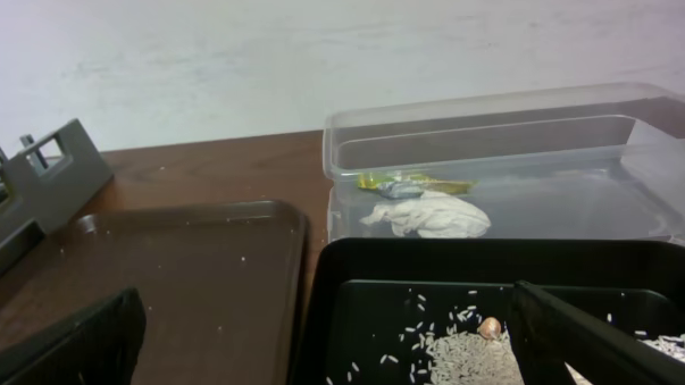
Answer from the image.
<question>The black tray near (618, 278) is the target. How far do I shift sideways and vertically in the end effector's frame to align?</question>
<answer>Right: 22.8 cm, down: 11.1 cm</answer>
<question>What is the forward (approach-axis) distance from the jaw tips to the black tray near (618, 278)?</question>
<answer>15.3 cm</answer>
